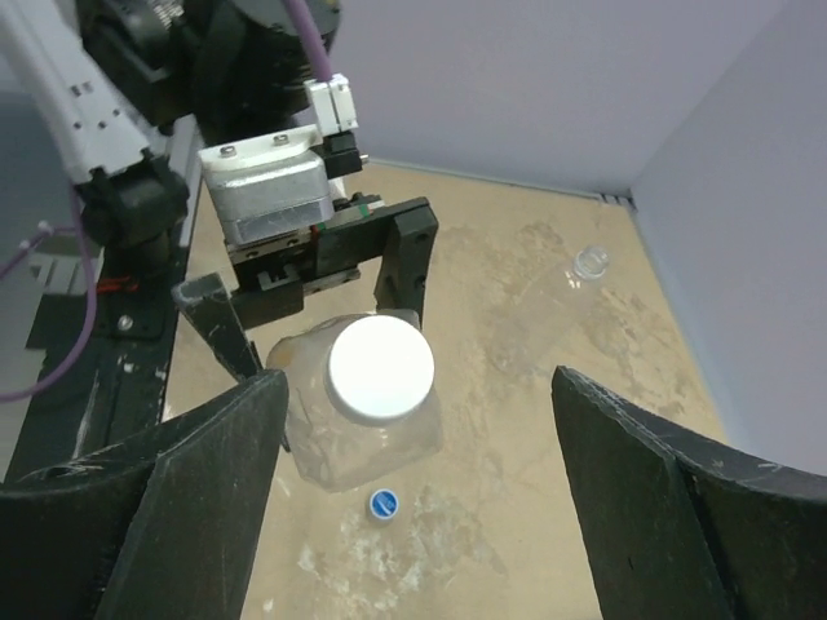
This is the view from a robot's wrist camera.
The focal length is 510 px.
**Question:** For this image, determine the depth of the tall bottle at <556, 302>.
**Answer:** It's about 53.5 cm away.

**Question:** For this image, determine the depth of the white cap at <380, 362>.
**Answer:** It's about 18.3 cm away.

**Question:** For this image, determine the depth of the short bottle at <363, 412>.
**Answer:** It's about 17.6 cm away.

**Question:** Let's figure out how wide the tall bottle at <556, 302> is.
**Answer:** Maybe 7.0 cm.

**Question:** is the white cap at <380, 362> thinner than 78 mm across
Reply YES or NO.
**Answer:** YES

